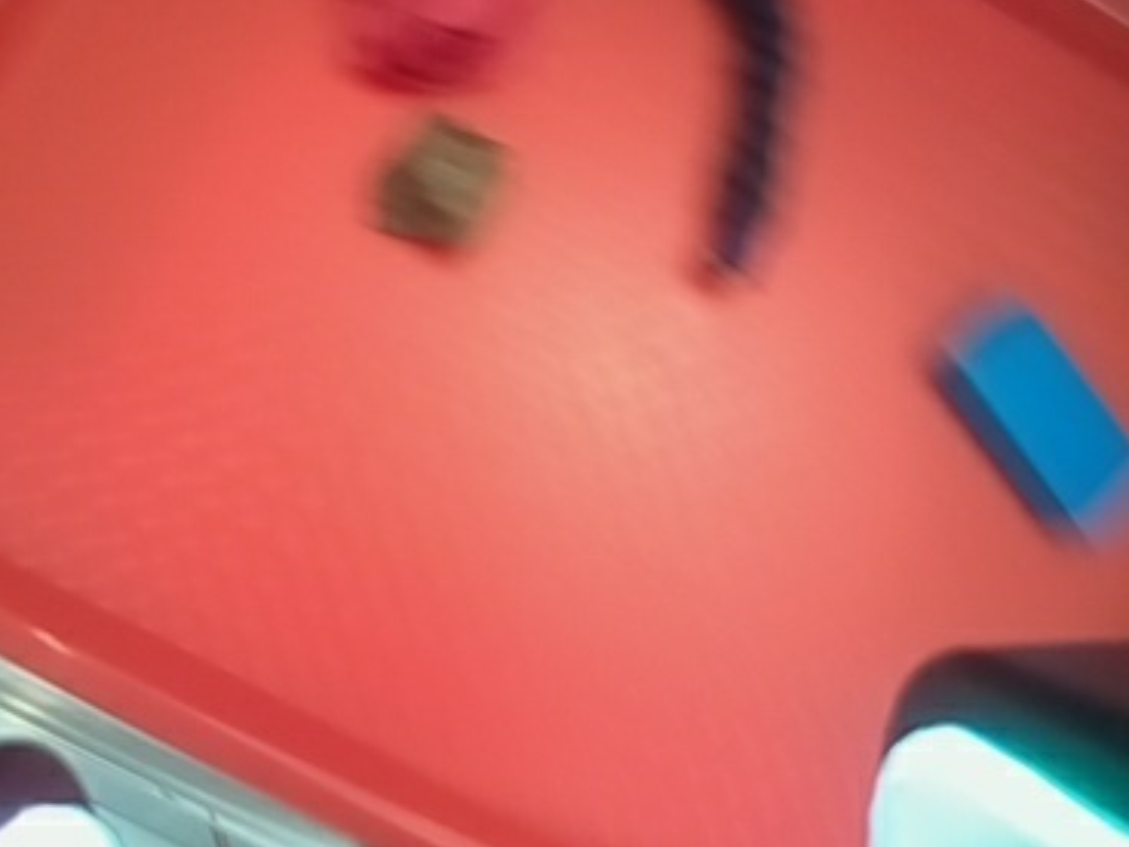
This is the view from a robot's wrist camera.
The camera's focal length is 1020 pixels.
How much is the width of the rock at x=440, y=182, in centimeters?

Approx. 2.8 cm

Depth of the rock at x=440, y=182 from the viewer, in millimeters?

Approx. 254 mm

